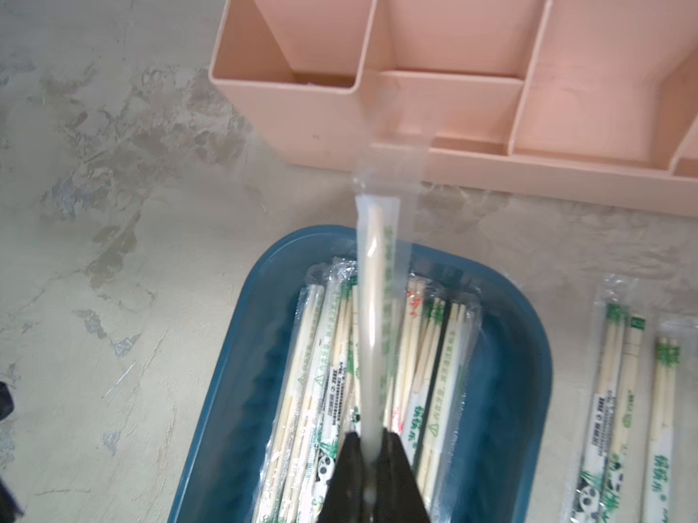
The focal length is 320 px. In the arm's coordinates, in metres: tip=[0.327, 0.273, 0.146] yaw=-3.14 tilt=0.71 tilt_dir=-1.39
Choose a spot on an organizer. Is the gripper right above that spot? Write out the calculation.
Organizer: at (637, 104)
Going straight down, the gripper lands at: (372, 458)
Error right in the image ≈ 0.150 m
Error up in the image ≈ 0.171 m
Image right, in the arm's axes = (cos(yaw), sin(yaw)) = (cos(-3.14), sin(-3.14)) = (-1.000, -0.002)
Image up, in the arm's axes = (-sin(yaw), cos(yaw)) = (0.002, -1.000)
Move = error right · image right + error up · image up = 0.150 · (-1.000, -0.002) + 0.171 · (0.002, -1.000) = (-0.150, -0.171) m
Target = tip + move = (0.327, 0.273) + (-0.150, -0.171) = (0.177, 0.102) m
Distance to move = √((-0.150)² + (-0.171)²) = 0.227 m
Lined up (within 0.02 m)? 0.227 ≥ 0.02, so no
